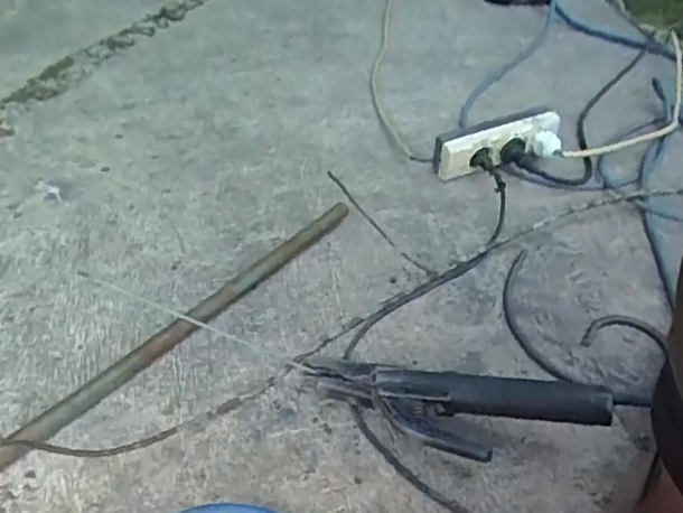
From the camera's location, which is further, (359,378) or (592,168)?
(592,168)

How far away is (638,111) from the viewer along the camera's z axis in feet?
3.94

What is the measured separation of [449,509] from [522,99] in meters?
0.88

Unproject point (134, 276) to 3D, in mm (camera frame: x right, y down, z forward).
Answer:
(-241, 23, 764)

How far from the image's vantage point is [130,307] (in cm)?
71.9

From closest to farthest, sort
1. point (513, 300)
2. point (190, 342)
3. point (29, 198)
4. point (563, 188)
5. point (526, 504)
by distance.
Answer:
point (526, 504) → point (190, 342) → point (513, 300) → point (29, 198) → point (563, 188)

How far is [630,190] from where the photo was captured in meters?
0.94

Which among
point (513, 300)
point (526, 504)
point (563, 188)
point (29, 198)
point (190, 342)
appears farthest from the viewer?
point (563, 188)

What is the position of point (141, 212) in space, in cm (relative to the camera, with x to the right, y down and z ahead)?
(-25.9, -5.7, 85.0)

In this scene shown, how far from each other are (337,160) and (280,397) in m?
0.48

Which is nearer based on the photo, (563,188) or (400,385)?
(400,385)

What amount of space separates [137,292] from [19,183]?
260mm

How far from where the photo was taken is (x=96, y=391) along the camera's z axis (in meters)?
0.61

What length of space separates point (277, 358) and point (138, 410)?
0.468 feet

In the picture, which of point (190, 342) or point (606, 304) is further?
point (606, 304)

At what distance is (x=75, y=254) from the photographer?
774 mm

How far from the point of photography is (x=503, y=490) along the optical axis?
0.58m

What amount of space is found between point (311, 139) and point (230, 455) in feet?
2.00

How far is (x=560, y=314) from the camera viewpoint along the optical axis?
2.465 feet

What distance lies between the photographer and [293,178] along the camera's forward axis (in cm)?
94.5

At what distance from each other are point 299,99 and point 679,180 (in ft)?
2.07

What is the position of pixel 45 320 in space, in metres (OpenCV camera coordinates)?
(-0.312, 0.068, 0.690)

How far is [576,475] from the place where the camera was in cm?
59.1
